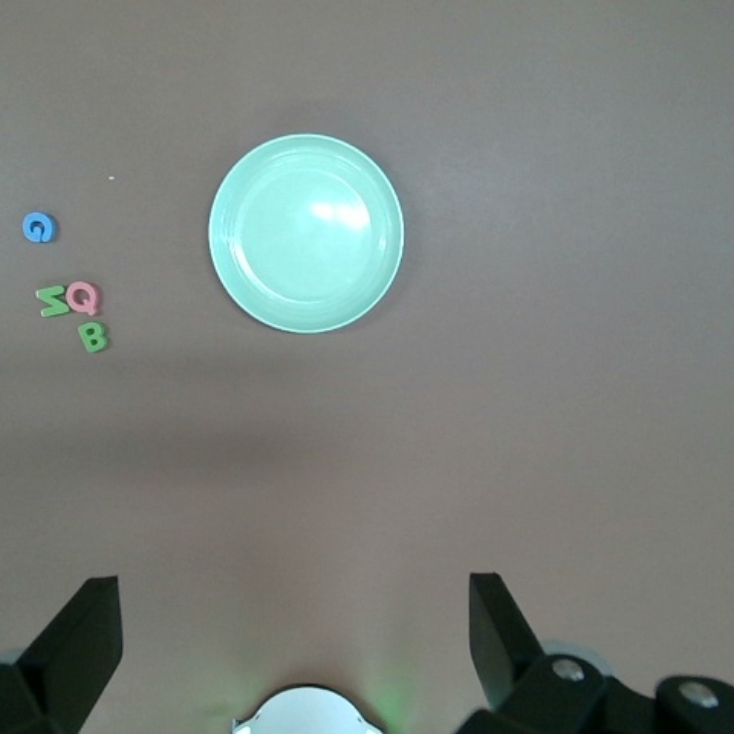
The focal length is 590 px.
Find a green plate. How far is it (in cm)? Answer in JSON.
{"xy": [305, 222], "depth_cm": 62.0}
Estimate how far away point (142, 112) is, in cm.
60.4
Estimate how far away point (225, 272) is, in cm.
62.2
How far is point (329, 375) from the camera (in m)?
0.653
